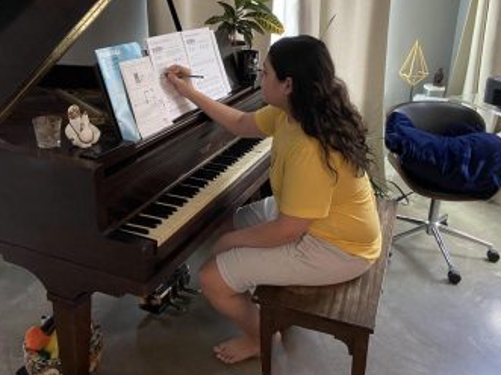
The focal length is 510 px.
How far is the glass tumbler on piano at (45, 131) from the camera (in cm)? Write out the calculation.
Endpoints: (47, 115), (47, 148)
Actual span ~ 9.0 cm
Span in pixels = 148 - 115 = 33 px
Distance = focal length * actual span / span in pixels = 510 * 9.0 / 33 = 139.1 cm
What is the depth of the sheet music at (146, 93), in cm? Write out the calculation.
Endpoints: (136, 58), (158, 133)
Actual span ~ 23.6 cm
Span in pixels = sqrt((158 - 136)**2 + (133 - 58)**2) = 78 px
Distance = focal length * actual span / span in pixels = 510 * 23.6 / 78 = 154.3 cm
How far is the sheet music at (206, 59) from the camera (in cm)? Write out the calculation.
Endpoints: (191, 29), (213, 99)
Actual span ~ 27.5 cm
Span in pixels = sqrt((213 - 191)**2 + (99 - 29)**2) = 73 px
Distance = focal length * actual span / span in pixels = 510 * 27.5 / 73 = 192.1 cm
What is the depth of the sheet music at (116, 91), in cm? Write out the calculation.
Endpoints: (117, 44), (136, 141)
Actual span ~ 28.4 cm
Span in pixels = sqrt((136 - 117)**2 + (141 - 44)**2) = 99 px
Distance = focal length * actual span / span in pixels = 510 * 28.4 / 99 = 146.3 cm
